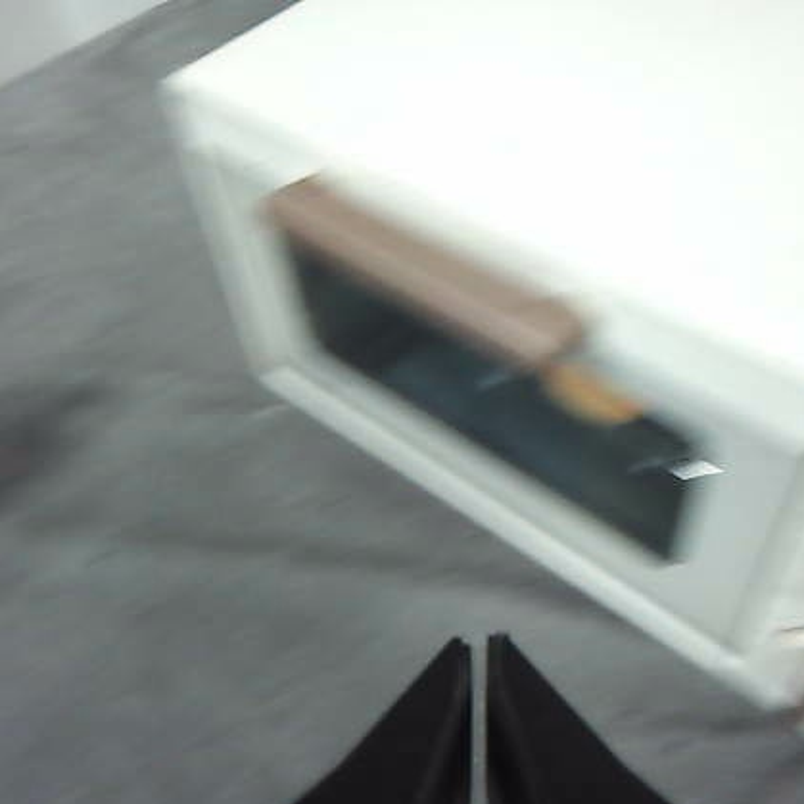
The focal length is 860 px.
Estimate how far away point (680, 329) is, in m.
0.26
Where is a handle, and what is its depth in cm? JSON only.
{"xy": [520, 325], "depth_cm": 27.3}
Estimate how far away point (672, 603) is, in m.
0.37
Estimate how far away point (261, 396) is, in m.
0.52
